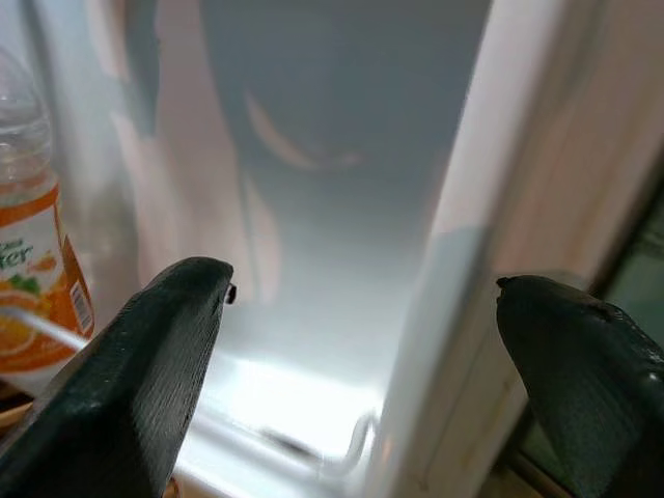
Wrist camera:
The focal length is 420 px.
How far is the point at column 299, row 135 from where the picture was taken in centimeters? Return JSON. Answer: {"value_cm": 18.7}
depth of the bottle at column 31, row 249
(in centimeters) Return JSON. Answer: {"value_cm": 21.1}
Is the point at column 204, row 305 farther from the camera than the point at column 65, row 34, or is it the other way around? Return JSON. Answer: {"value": "point at column 65, row 34"}
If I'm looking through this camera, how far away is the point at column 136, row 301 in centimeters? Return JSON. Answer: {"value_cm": 7.3}
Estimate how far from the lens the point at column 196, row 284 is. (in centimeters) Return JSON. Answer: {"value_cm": 8.4}
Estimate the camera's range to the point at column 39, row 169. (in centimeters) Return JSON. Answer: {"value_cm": 21.1}
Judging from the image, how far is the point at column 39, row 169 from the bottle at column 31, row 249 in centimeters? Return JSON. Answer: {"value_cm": 4.0}
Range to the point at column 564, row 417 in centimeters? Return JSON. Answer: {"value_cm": 7.5}
